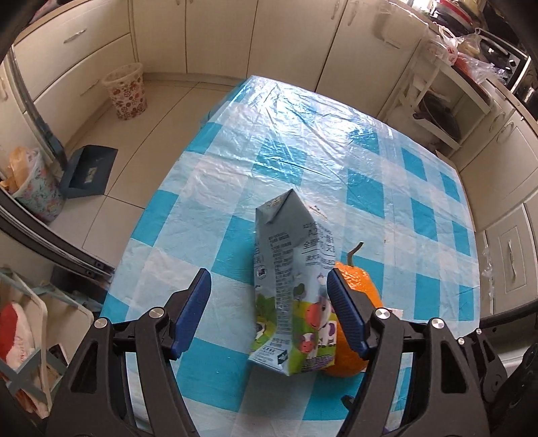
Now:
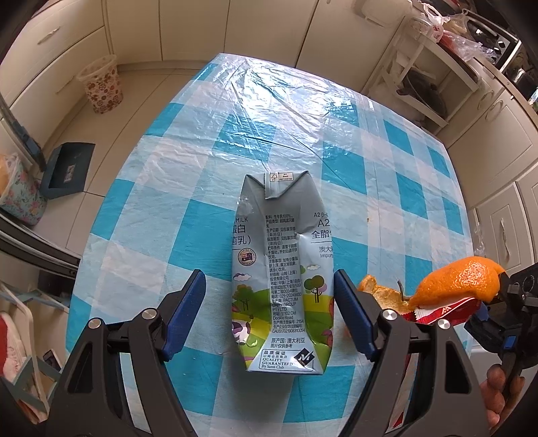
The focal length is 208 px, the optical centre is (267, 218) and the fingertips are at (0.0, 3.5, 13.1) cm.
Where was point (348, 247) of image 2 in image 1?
[367, 264]
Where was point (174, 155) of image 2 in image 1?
[216, 173]
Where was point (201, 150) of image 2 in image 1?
[241, 170]
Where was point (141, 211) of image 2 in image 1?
[185, 222]
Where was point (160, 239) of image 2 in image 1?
[203, 249]
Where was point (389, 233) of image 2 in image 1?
[403, 253]
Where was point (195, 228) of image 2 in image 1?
[235, 241]
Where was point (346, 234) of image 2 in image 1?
[366, 253]
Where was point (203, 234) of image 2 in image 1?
[242, 247]
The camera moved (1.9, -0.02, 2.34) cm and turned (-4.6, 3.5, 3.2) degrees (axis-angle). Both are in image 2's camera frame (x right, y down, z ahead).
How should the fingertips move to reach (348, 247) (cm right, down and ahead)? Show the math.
In image 1: (367, 264)
Lens distortion: too large to triangulate
Depth ≈ 17.3 cm
Right of the camera ≈ 7.2 cm
Down from the camera ≈ 2.6 cm
Offset = (right, down, depth) − fingertips = (7.2, 2.6, 17.3) − (0.0, 3.5, 13.1) = (7.2, -0.9, 4.2) cm
Would the fingertips close on that exact spot? no
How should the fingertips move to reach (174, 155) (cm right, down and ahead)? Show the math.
In image 1: (216, 173)
Lens distortion: too large to triangulate
Depth ≈ 17.2 cm
Right of the camera ≈ -8.6 cm
Down from the camera ≈ -5.8 cm
Offset = (right, down, depth) − fingertips = (-8.6, -5.8, 17.2) − (0.0, 3.5, 13.1) = (-8.6, -9.3, 4.1) cm
Would the fingertips close on that exact spot? no
